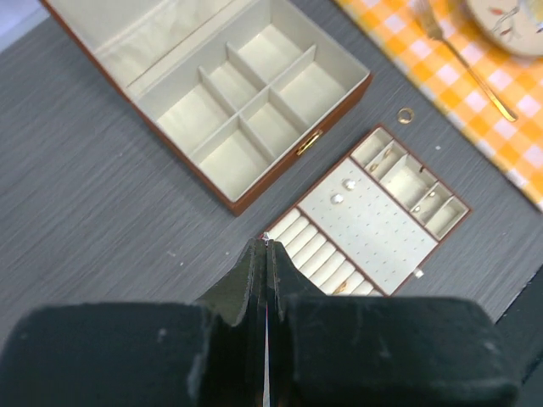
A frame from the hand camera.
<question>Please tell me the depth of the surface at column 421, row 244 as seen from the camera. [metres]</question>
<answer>0.388 m</answer>
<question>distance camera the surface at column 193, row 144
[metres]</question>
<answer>0.424 m</answer>
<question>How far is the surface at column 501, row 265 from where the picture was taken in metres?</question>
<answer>0.407 m</answer>
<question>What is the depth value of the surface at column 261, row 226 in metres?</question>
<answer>0.411 m</answer>
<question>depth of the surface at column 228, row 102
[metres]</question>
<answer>0.406 m</answer>
